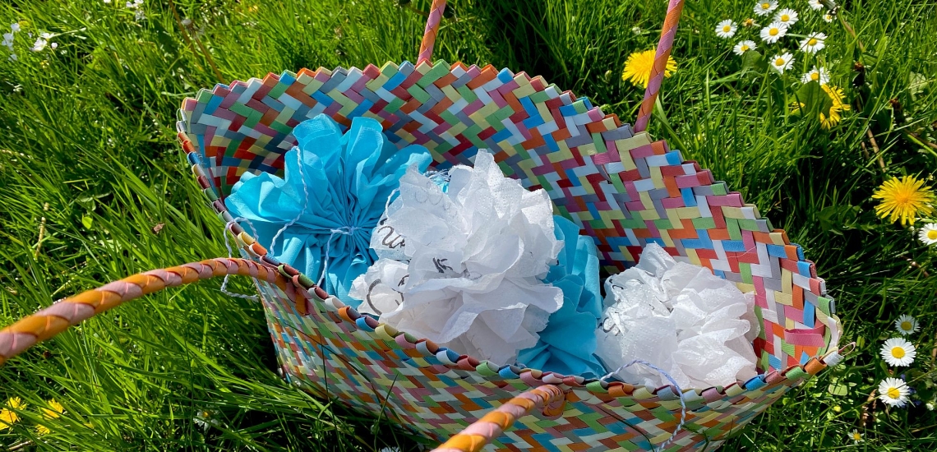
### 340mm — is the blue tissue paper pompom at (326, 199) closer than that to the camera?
no

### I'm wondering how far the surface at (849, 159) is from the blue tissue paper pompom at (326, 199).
approx. 411mm

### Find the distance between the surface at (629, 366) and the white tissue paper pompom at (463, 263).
approx. 121mm

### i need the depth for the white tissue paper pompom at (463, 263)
approx. 589mm

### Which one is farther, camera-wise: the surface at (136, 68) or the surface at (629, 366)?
the surface at (136, 68)

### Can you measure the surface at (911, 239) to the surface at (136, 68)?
approx. 646mm

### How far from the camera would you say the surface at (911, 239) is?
approx. 698mm

